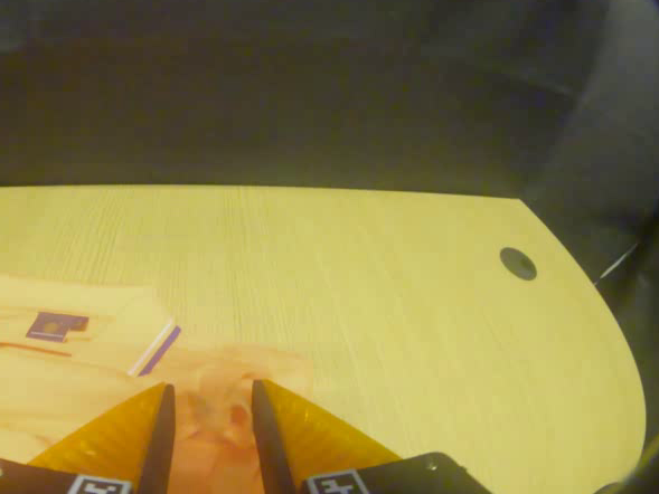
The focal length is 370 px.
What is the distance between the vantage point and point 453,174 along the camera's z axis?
1.406 ft

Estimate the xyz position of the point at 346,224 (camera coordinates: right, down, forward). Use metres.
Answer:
(0.017, -0.025, 0.348)

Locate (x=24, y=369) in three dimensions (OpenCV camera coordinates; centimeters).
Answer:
(-15.9, 8.2, 13.2)

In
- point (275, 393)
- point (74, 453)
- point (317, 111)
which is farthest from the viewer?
point (317, 111)

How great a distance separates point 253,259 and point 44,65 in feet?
0.855

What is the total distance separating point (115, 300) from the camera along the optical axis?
0.209 metres

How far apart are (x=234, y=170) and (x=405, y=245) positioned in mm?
187

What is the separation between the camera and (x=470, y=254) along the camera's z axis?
362 mm

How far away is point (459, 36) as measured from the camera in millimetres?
279

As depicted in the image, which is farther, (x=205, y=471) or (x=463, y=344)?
(x=463, y=344)

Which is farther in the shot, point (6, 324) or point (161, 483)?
point (6, 324)

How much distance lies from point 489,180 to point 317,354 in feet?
1.220

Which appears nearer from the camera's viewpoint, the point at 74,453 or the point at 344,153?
the point at 74,453

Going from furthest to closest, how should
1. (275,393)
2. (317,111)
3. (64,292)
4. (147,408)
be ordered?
(317,111), (64,292), (275,393), (147,408)

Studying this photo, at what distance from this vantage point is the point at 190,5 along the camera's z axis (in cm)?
19.9

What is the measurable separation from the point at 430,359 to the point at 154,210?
272 mm

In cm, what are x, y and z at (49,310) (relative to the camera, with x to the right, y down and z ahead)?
(-18.3, 5.2, 18.3)

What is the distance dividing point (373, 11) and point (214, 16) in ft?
0.441

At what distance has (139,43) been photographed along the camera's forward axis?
20.8 centimetres

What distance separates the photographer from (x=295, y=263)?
289mm

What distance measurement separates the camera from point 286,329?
23.8 centimetres

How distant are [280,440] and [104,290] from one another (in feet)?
0.607

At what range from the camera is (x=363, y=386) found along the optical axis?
218mm
